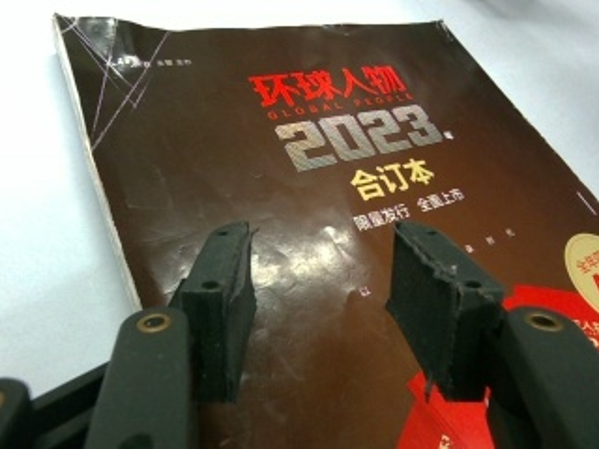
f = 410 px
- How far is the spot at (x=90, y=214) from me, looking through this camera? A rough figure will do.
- The camera is 12 centimetres from the spot at (x=90, y=214).
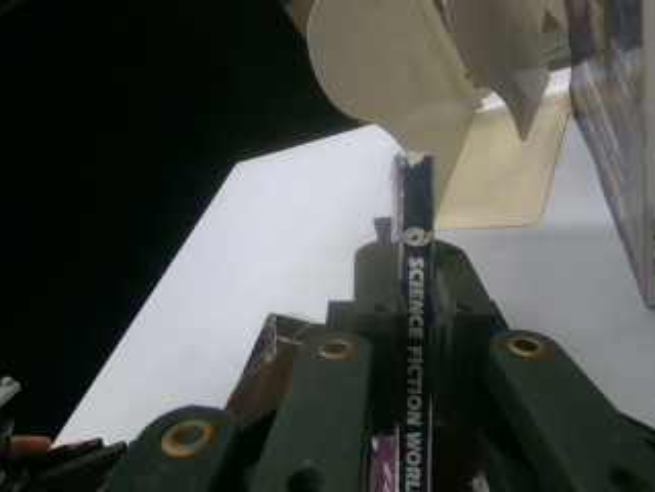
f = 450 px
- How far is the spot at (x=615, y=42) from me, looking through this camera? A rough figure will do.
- The camera is 16 centimetres from the spot at (x=615, y=42).
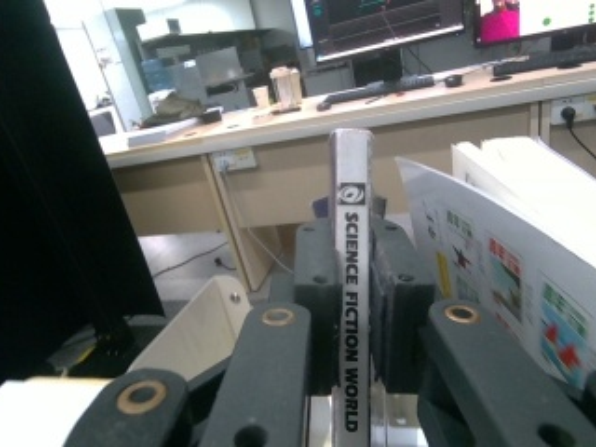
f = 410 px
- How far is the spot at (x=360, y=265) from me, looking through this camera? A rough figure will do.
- The camera is 9 centimetres from the spot at (x=360, y=265).
